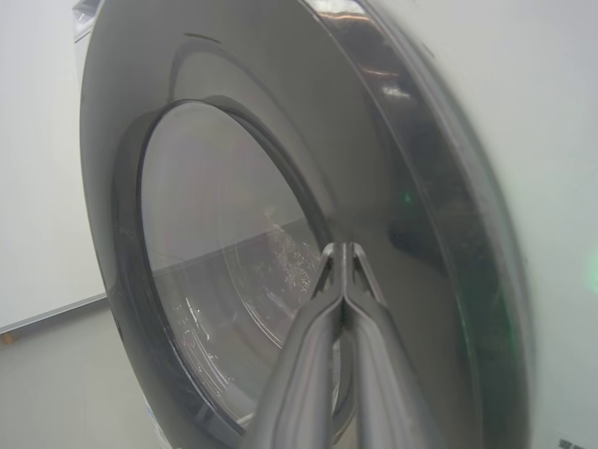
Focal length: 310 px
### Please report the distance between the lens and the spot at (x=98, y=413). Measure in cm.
69.1 cm.

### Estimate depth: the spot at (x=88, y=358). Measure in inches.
34.1 in.

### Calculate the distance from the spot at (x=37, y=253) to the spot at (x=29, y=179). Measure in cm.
21.3 cm.

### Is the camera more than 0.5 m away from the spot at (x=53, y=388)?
Yes.

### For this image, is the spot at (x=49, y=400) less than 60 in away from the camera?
Yes.

